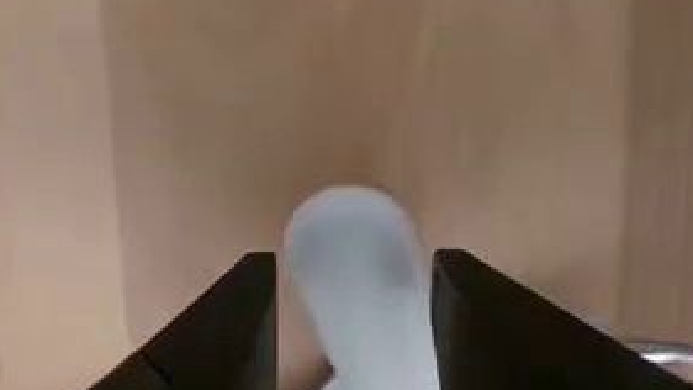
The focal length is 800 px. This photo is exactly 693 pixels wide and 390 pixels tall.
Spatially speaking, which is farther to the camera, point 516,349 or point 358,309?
point 358,309

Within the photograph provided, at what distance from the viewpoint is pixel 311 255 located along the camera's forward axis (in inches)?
4.89

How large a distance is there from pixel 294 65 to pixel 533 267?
0.163ft

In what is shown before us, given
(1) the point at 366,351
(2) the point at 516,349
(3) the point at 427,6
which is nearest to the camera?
(2) the point at 516,349

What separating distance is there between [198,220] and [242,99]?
21 millimetres

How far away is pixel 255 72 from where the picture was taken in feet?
0.370

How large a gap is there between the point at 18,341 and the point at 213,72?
58mm

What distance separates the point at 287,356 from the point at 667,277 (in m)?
0.062

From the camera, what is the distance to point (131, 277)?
0.414ft

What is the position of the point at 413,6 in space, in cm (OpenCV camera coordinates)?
(0.9, -2.6, 11.0)

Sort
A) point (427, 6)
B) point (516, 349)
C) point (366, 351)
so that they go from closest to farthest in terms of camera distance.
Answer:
point (516, 349), point (427, 6), point (366, 351)

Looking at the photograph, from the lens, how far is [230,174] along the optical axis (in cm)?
11.9

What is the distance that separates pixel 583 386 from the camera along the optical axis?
70 mm

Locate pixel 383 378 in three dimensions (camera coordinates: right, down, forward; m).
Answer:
(0.006, 0.030, 0.133)

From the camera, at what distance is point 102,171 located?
118mm

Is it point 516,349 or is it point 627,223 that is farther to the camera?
point 627,223

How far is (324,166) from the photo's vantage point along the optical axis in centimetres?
11.9

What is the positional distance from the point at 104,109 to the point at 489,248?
0.062 metres

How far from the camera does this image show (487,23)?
0.366ft

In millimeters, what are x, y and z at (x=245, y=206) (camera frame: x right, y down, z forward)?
(-16, 2, 122)

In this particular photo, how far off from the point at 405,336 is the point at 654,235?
41 millimetres

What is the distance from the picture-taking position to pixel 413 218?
4.88 inches
